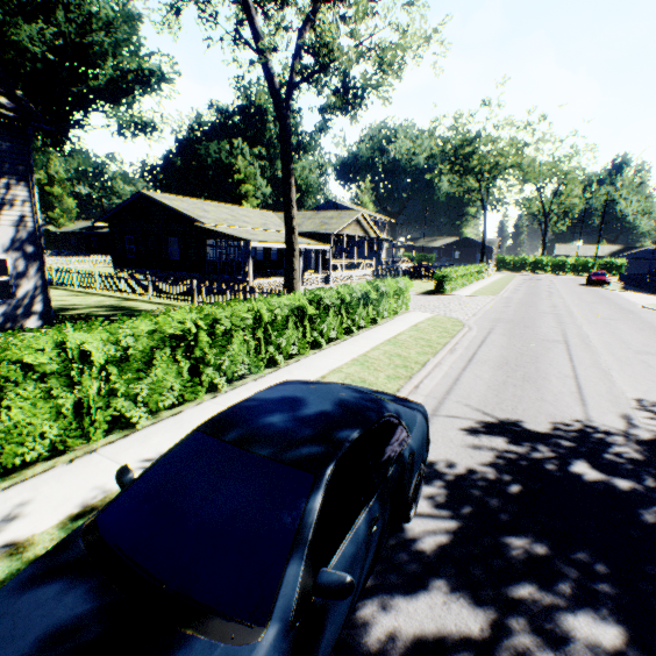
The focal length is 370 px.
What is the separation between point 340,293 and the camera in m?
12.7

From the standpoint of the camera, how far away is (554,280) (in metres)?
49.4

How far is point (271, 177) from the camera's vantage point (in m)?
69.0

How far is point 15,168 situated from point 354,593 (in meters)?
16.2

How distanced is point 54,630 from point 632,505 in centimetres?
621

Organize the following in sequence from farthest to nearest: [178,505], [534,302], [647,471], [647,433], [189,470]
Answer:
[534,302]
[647,433]
[647,471]
[189,470]
[178,505]

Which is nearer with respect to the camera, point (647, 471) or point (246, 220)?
point (647, 471)

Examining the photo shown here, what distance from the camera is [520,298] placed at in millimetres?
27851

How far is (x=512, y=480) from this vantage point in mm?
5275

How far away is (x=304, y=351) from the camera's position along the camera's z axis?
10.7 m

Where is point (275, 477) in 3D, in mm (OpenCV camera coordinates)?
(-391, 1109, 2731)

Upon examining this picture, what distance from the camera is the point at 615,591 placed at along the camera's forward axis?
3551mm

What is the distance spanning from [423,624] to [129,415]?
16.8 feet

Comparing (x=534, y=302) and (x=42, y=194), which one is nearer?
(x=534, y=302)

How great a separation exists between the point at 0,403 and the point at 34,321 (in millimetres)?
11133

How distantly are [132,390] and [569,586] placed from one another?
6307mm

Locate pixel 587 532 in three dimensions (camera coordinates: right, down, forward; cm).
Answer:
(306, 240, 432)

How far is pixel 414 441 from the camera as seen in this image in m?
4.18

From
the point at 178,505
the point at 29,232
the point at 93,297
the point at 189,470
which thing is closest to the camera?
the point at 178,505

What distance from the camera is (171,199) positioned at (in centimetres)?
2804

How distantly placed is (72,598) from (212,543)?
815 mm

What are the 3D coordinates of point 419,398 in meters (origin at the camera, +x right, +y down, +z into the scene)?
(2.02, 1.57, 8.21)

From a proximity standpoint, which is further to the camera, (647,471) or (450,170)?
(450,170)
